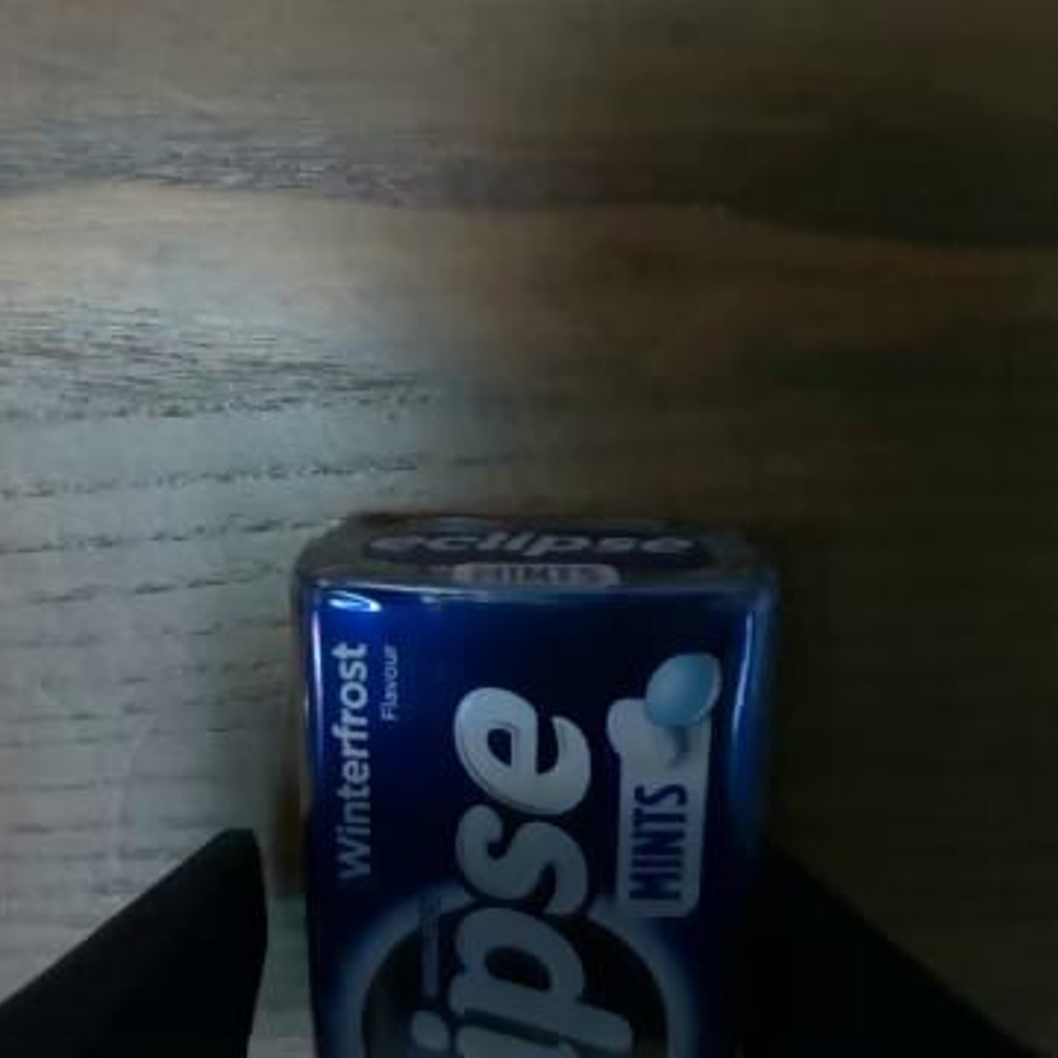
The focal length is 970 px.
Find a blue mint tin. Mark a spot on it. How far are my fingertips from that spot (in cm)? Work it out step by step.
Where the fingertips would meet: at (508, 834), depth ≈ 9.9 cm
Blue mint tin: at (542, 768), depth ≈ 7.7 cm
Ahead = object depth − fingertip depth = 7.7 − 9.9 = -2.2 cm
Right of the fingertips ≈ 0.3 cm
Down from the fingertips ≈ -1.2 cm
Straight-line distance = √(ahead² + right² + down²) = √((-2.2)² + 0.3² + (-1.2)²) = 2.5 cm
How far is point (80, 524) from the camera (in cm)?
9.7
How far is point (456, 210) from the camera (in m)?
0.09
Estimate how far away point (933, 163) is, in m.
0.09
